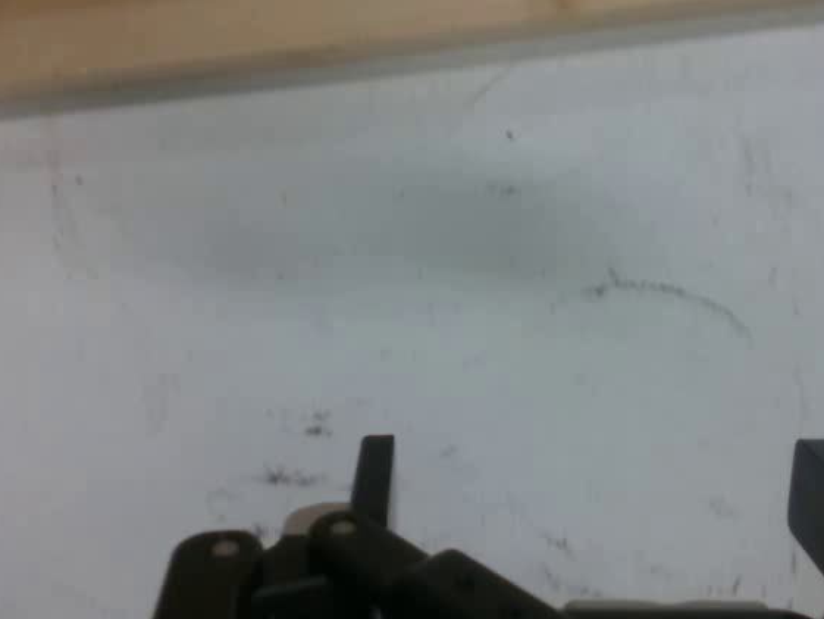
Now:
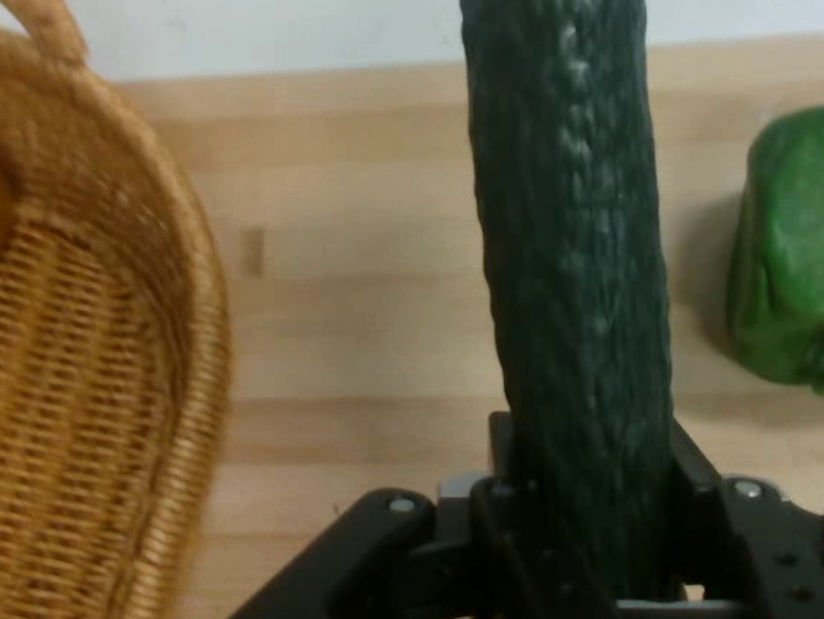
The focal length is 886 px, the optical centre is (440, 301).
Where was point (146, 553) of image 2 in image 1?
out of view
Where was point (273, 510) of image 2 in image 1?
out of view
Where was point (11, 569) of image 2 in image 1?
out of view
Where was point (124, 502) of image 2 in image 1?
out of view
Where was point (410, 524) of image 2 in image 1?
moved
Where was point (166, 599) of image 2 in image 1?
out of view
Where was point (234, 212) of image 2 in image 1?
out of view
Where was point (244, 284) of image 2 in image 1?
out of view
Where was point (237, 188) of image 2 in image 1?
out of view
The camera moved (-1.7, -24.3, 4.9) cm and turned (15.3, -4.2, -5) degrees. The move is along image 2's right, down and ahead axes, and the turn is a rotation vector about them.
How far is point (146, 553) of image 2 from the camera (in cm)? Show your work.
In image 1: out of view, so can't triangulate
Depth: about 24.9 cm
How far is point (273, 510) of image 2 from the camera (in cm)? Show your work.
In image 1: out of view, so can't triangulate
Depth: about 31.8 cm
